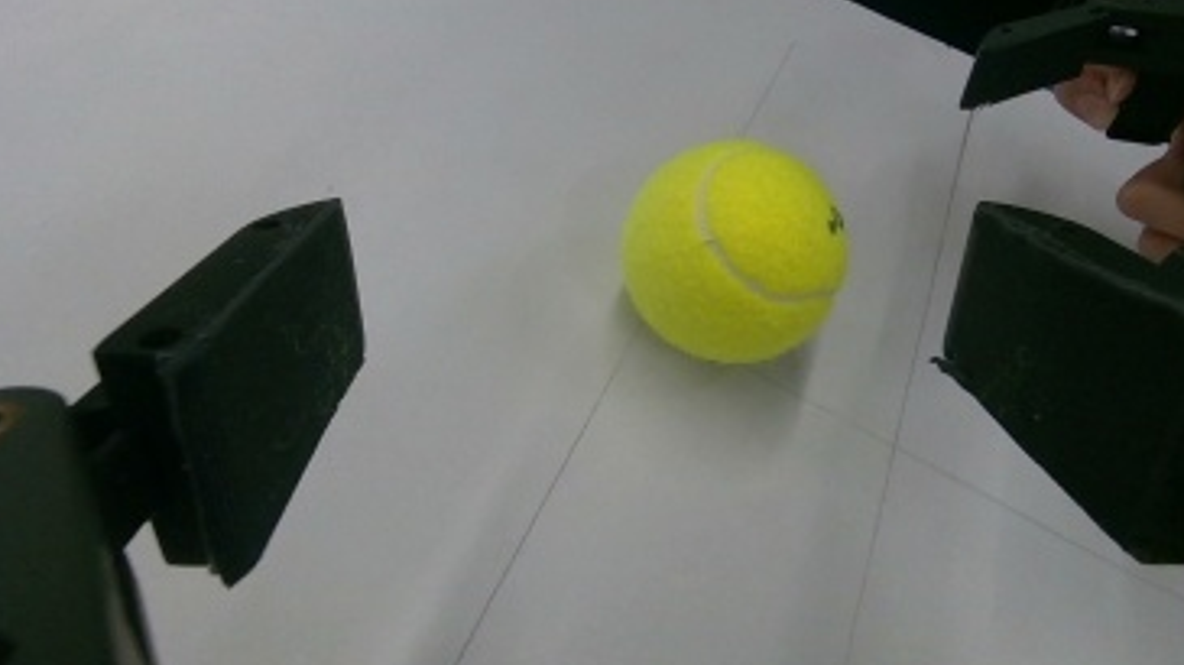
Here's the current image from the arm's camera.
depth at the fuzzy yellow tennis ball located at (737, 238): 18.6 centimetres.
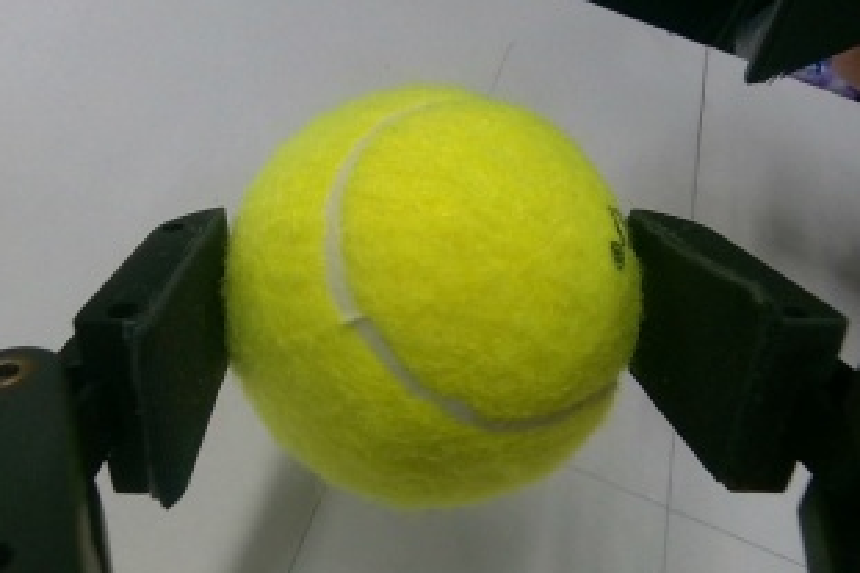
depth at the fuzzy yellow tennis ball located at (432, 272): 6.5 centimetres.
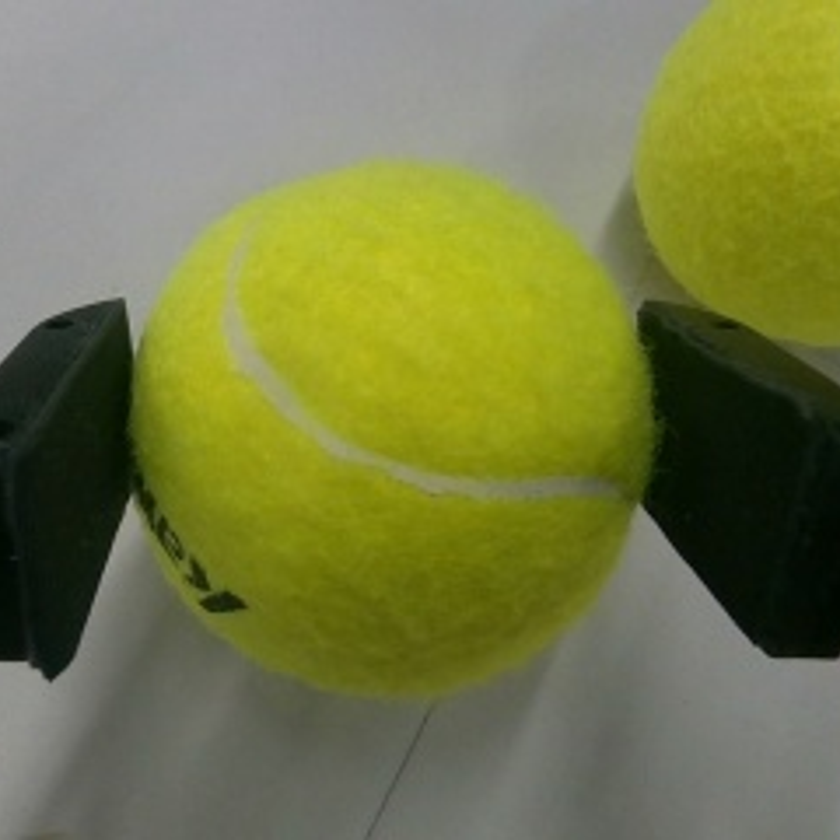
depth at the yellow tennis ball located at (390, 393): 6.3 centimetres.
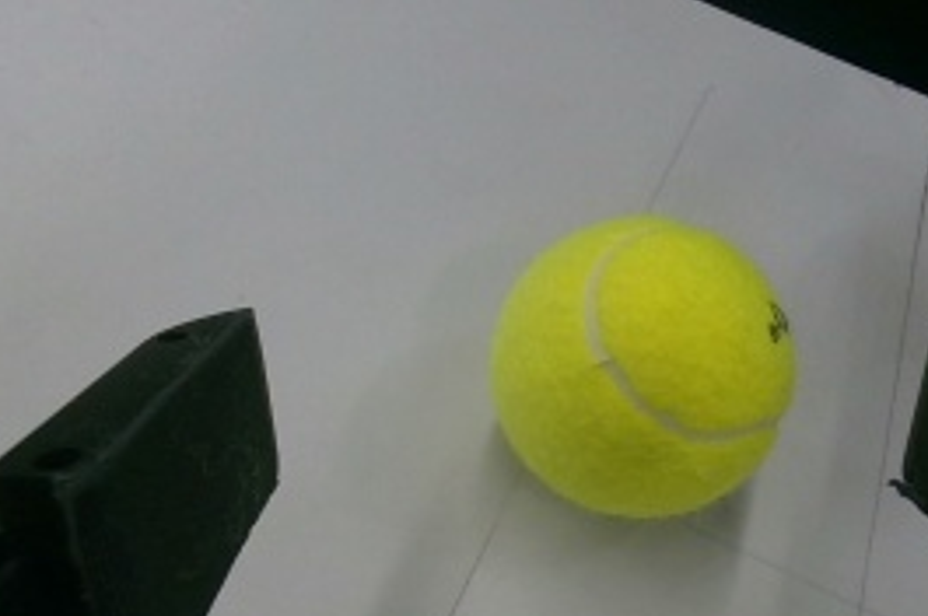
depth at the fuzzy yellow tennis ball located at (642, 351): 14.3 centimetres.
